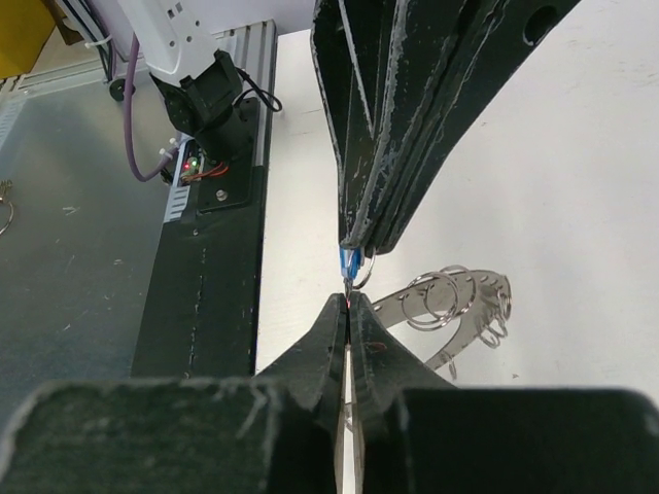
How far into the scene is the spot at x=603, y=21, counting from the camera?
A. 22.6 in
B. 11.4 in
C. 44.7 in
A. 22.6 in
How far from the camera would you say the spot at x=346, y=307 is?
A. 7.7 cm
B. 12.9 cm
B. 12.9 cm
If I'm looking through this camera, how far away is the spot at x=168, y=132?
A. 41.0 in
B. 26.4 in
B. 26.4 in
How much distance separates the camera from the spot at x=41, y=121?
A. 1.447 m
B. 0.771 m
B. 0.771 m
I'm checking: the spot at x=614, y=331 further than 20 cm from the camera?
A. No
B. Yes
B. Yes
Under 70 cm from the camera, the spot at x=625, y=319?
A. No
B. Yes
B. Yes
